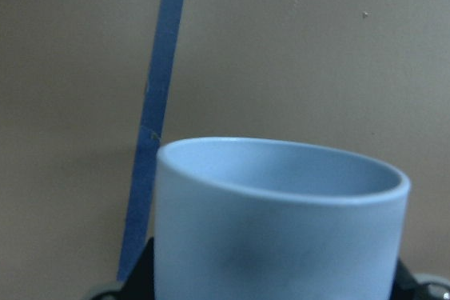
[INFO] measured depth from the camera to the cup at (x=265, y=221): 10.2 cm
